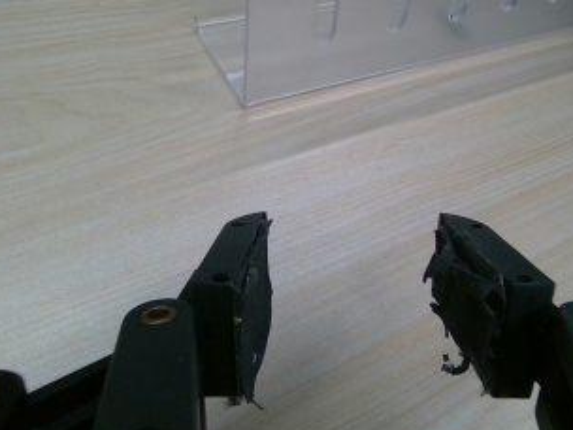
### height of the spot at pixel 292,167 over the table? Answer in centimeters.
It's 0.0 cm up.

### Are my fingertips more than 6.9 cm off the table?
No

